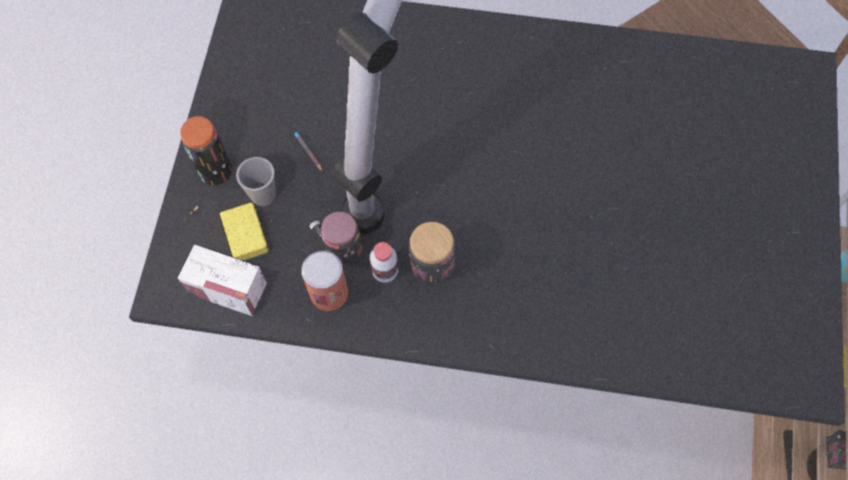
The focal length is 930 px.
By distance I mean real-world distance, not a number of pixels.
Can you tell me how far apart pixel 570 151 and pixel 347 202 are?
0.43 metres

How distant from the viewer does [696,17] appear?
237.0 cm

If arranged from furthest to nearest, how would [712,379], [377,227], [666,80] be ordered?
1. [666,80]
2. [377,227]
3. [712,379]

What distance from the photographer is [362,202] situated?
5.228 feet

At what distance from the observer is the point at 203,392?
2.47 meters

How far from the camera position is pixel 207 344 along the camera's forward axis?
8.274 ft

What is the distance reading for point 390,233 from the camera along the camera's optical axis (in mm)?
1682

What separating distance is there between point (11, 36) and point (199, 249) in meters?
1.75

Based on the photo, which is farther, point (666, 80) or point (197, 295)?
point (666, 80)

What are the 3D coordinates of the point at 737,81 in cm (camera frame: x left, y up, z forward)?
(-60.7, 30.7, 180.0)

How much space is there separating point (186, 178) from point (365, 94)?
0.55m

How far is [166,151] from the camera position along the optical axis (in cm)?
275.9

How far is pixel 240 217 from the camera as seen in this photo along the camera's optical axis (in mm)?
1662

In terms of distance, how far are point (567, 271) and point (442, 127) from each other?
367 millimetres

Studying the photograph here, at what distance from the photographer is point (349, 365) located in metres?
2.49

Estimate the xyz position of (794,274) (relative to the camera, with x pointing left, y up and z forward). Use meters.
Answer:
(-0.654, -0.061, 1.641)

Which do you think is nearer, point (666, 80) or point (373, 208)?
point (373, 208)
